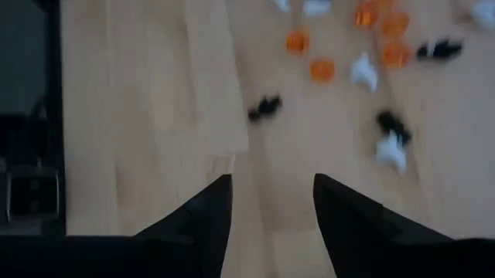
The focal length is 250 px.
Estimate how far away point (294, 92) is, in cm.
24.1
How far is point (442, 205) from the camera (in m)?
0.208
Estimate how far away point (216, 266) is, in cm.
7.8
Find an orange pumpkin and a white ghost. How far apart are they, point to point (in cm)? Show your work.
Orange pumpkin: at (322, 65), depth ~ 24.1 cm
White ghost: at (363, 72), depth ~ 22.8 cm
Gap in the image plane ~ 3.6 cm
Depth gap = 24.1 - 22.8 = 1.3 cm
Total distance = sqrt(gap in the image plane**2 + depth gap**2) = sqrt(3.6**2 + 1.3**2) = 3.8 cm
